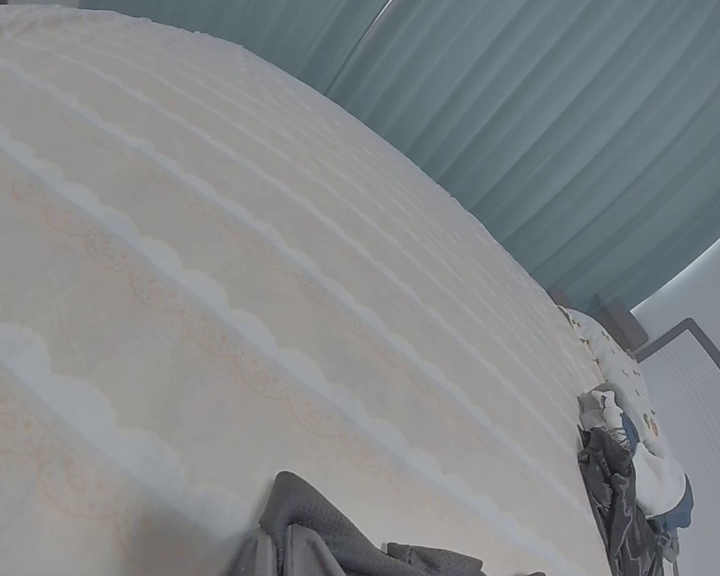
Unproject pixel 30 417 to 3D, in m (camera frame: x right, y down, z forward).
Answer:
(-0.092, 0.032, 0.057)

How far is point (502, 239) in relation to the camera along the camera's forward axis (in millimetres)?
1513

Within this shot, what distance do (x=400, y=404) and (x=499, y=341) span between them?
24.9 cm

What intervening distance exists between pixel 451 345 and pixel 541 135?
1.397m

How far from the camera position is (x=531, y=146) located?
1.319 meters

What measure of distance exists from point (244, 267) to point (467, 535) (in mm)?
184

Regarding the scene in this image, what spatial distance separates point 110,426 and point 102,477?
1.7 centimetres

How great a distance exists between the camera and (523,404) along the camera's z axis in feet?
1.016

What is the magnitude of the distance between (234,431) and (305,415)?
0.034 m

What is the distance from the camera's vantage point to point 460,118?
4.364 feet

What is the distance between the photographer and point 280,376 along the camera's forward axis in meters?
0.132

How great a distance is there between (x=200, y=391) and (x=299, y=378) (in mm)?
47

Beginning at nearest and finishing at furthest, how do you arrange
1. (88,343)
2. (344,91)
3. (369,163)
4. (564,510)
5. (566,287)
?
(88,343), (564,510), (369,163), (344,91), (566,287)

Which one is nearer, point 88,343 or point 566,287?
point 88,343

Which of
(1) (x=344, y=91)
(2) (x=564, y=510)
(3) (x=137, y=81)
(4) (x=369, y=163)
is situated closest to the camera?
(2) (x=564, y=510)

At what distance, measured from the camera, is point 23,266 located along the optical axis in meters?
0.084

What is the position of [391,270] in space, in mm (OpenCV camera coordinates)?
(28, -15, 294)

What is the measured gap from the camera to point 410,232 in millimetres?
424

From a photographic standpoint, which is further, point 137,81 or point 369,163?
point 369,163

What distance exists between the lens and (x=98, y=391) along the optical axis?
0.077 m

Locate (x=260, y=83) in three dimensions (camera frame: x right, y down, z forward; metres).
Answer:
(-0.173, -0.417, 0.602)

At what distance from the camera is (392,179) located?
612 mm

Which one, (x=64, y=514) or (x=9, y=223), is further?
(x=9, y=223)
